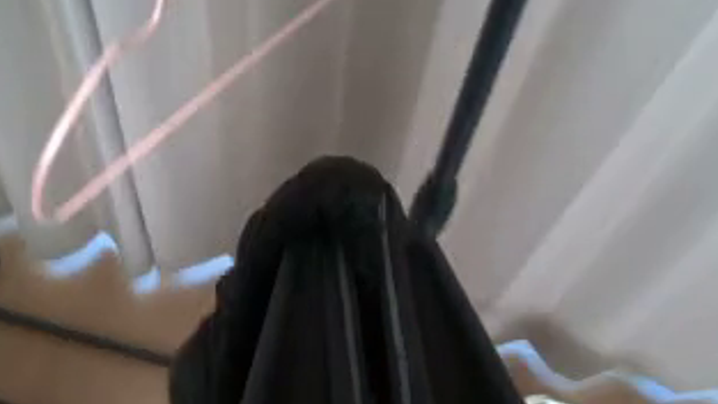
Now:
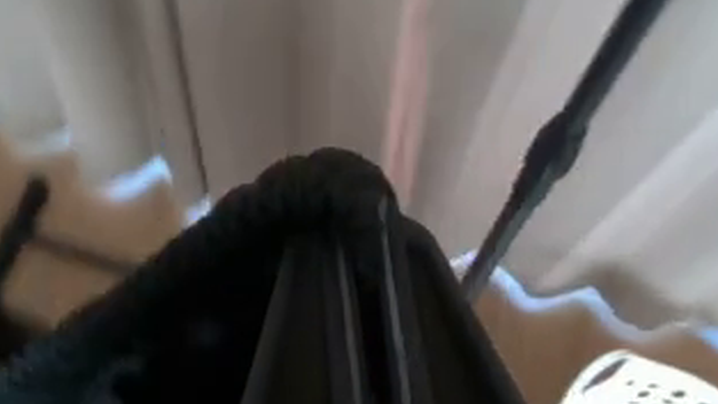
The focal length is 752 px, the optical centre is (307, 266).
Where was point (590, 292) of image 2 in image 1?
[523, 344]
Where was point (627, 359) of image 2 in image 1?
[546, 403]
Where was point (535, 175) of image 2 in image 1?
[421, 227]
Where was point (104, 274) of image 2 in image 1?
[49, 343]
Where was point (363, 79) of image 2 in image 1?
[288, 148]
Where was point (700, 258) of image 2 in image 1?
[614, 307]
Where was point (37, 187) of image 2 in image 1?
out of view
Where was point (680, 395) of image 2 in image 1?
out of view
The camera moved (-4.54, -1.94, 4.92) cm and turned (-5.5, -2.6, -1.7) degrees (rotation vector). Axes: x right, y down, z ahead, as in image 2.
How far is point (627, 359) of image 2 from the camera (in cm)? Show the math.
Match in image 1: (546, 403)
Lens distortion: small
With the camera's turn undone = (546, 403) rotated by (5.5, 2.6, 1.7) degrees = (578, 339)
Disparity in x = 578 - 627 = -49 px
Pixels from centre = 578 - 307 = 271 px
Depth = (focal length * move right - pixels from centre * move ahead) / disparity = (752 * (-4.54) - 271 * 4.92) / (-49) = (-3414.08 - 1333.32) / (-49) = -4747.4 / (-49) = 96.9 cm
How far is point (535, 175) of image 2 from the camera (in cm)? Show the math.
Match in image 1: (421, 227)
Lens distortion: small
With the camera's turn undone = (421, 227) rotated by (5.5, 2.6, 1.7) degrees = (460, 157)
Disparity in x = 460 - 535 = -75 px
Pixels from centre = 460 - 307 = 153 px
Depth = (focal length * move right - pixels from centre * move ahead) / disparity = (752 * (-4.54) - 153 * 4.92) / (-75) = (-3414.08 - 752.76) / (-75) = -4166.84 / (-75) = 55.6 cm
